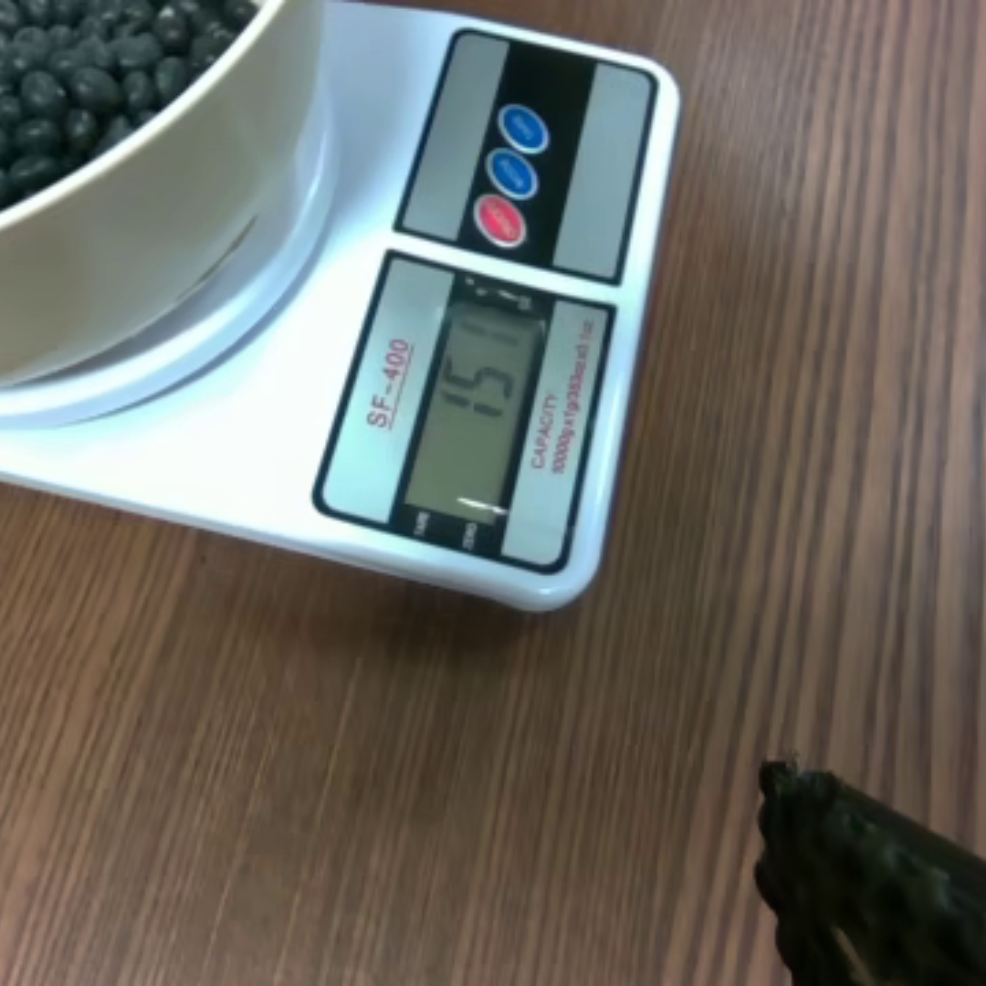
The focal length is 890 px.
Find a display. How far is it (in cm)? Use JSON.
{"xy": [464, 453], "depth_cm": 19.6}
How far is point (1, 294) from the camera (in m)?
0.131
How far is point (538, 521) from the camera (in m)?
0.191
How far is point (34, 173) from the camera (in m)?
0.180
